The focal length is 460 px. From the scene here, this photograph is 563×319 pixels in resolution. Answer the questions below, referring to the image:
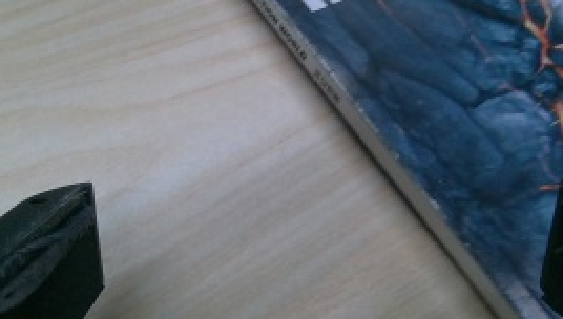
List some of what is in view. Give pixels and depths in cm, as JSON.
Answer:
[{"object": "cover", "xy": [488, 61], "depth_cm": 14.7}]

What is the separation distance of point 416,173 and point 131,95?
3.21 inches

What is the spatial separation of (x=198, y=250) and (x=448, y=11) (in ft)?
0.374

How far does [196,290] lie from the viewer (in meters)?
0.105

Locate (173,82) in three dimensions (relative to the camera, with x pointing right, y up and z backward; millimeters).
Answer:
(-31, 22, -132)

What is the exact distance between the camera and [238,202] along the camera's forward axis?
11.7cm

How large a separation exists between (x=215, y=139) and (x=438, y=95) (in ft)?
0.221

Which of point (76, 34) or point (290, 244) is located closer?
point (290, 244)

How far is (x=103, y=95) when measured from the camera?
0.127 metres

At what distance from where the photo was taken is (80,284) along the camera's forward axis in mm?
79

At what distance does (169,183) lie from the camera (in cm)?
11.7

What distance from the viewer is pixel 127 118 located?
12.5 cm

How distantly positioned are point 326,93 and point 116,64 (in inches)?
2.42

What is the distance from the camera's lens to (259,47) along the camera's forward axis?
0.142 metres

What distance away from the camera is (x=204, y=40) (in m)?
0.141

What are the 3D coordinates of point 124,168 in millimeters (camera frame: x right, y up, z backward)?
(-40, -2, -117)
